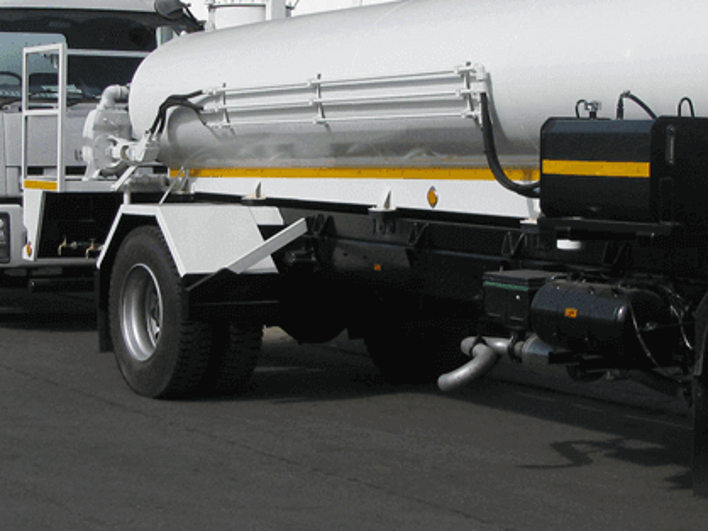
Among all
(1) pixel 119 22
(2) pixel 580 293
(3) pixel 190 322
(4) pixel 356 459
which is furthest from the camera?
(1) pixel 119 22

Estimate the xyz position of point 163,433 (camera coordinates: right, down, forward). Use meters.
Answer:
(-1.06, 0.93, 8.78)

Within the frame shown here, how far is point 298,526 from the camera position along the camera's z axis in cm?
663

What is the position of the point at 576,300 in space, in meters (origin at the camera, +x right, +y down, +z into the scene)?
(0.95, 0.15, 6.82)

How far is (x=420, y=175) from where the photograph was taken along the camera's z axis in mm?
8503

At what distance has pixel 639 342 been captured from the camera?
666 cm

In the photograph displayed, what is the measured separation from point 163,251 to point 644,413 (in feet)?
10.1

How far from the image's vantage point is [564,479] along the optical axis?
7616mm

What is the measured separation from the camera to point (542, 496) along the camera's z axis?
7261 mm

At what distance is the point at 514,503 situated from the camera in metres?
7.12

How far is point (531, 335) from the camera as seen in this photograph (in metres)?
7.53

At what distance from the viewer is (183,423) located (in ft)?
29.9

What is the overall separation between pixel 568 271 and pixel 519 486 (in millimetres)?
1050

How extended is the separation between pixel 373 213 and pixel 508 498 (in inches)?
86.5

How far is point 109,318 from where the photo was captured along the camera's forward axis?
10.4 meters

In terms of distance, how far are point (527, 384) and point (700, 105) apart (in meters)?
4.12

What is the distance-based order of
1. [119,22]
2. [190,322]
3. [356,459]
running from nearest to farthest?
[356,459], [190,322], [119,22]

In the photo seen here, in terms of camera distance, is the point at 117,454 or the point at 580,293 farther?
the point at 117,454

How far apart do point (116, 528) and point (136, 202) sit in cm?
515

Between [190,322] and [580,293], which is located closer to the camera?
[580,293]

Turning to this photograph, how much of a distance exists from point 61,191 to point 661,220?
6.64 meters

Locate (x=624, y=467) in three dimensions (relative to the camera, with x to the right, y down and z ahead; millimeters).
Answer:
(1327, 994, 7880)
